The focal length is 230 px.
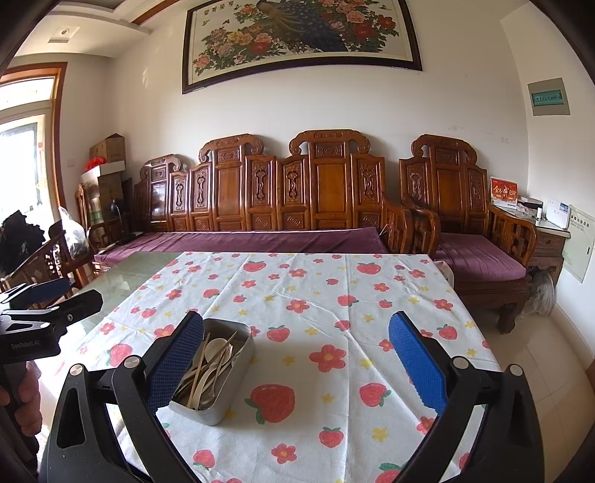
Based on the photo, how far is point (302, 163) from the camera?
4.618 ft

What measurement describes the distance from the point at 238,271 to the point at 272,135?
3.576 ft

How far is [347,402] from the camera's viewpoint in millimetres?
303

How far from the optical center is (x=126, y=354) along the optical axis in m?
0.382

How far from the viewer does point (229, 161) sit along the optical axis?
4.898ft

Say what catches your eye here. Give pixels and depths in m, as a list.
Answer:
- box [227, 394]: 0.296 m

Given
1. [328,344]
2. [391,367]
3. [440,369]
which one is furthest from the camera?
[328,344]

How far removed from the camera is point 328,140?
133.4 centimetres

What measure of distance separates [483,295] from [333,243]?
83.5 centimetres

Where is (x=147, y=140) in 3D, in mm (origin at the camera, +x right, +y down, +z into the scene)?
(-1351, -997, 1580)

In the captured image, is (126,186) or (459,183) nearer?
(459,183)

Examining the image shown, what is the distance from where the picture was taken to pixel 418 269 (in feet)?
2.223

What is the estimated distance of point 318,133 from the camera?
133.2cm

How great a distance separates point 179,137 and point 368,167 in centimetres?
147.6

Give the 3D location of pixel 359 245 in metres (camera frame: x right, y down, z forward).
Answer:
(0.332, -0.030, 1.163)

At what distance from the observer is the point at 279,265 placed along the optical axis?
774 mm

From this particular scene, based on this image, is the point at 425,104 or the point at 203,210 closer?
the point at 425,104

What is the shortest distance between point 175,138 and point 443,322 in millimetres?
2051
